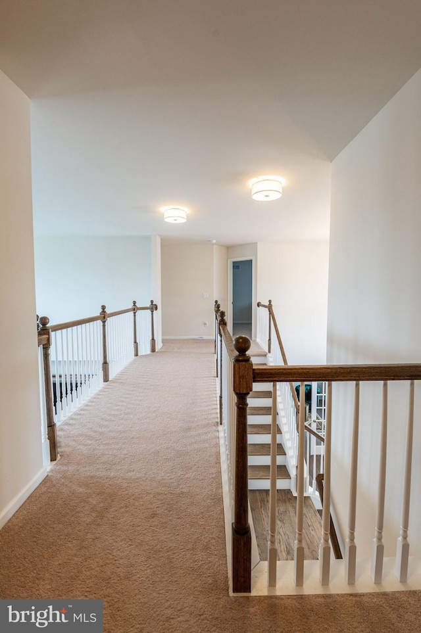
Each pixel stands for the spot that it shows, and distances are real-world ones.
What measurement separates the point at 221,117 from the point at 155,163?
36.4 inches

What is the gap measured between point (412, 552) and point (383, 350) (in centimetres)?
109

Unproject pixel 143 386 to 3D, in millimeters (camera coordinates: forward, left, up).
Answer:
(3971, 890, -929)

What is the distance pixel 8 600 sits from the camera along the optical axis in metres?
1.18

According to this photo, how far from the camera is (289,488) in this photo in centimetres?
396

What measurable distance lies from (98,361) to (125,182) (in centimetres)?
229

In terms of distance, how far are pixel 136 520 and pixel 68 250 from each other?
6.57m

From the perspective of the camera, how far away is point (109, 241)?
6.86m

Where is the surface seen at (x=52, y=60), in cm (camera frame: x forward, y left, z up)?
(151, 79, 129)

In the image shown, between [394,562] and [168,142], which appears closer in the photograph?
[394,562]

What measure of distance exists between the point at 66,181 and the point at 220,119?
1985mm

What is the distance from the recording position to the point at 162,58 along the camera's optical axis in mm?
1506

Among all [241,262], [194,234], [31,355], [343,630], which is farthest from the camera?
[241,262]

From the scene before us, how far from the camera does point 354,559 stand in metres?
1.24

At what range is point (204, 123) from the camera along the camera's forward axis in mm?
2109

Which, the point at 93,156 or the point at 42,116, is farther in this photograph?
the point at 93,156

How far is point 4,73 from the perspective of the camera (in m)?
1.60

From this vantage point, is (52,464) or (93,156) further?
(93,156)

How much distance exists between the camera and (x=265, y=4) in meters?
1.21

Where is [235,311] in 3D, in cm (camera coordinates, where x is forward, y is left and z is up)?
(1147, -97, 20)

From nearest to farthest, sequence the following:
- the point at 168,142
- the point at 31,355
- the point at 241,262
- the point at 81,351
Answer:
the point at 31,355 → the point at 168,142 → the point at 81,351 → the point at 241,262

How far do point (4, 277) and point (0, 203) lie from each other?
0.39 meters

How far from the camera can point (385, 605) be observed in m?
1.17
